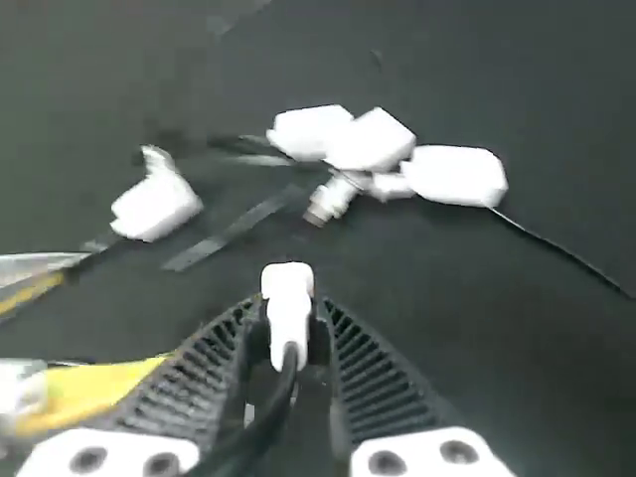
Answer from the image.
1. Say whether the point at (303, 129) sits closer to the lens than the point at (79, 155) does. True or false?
True.
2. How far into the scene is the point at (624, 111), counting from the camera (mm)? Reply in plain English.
Around 291 millimetres.
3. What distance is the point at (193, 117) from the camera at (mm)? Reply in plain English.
Somewhere near 368 millimetres.
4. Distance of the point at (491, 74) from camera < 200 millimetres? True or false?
False.
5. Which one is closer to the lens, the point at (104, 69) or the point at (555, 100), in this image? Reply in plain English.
The point at (555, 100) sits closer.
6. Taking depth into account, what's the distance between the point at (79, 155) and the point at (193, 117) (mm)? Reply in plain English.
108 millimetres or so.
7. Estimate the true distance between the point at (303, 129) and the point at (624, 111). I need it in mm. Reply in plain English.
Approximately 208 millimetres.
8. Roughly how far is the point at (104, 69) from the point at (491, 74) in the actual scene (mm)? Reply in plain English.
That's roughly 337 millimetres.
